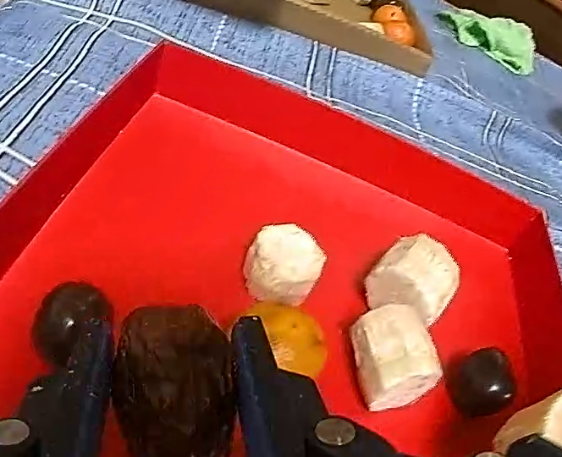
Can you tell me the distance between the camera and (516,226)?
11.16 inches

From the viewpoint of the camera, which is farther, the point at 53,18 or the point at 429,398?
the point at 53,18

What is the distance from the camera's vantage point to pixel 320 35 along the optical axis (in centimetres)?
37.1

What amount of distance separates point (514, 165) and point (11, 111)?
0.361 m

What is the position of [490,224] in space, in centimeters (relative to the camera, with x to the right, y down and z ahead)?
(12.3, -0.1, 28.6)

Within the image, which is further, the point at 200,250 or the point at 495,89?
the point at 495,89

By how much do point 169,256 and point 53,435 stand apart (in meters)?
0.127

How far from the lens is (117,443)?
142 millimetres

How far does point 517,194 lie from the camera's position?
35.5cm

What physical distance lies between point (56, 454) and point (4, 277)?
0.110m

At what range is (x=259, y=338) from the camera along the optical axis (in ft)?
0.369

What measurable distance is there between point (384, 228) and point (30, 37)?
22.6cm

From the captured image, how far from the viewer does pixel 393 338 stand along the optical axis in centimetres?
18.1

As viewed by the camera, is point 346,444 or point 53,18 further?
point 53,18

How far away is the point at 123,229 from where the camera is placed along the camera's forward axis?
0.656 ft

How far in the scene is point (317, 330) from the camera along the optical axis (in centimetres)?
17.0

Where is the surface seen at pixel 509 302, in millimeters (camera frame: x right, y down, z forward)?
(125, 40, 262)

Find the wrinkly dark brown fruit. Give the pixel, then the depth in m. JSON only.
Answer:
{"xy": [173, 399], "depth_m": 0.104}
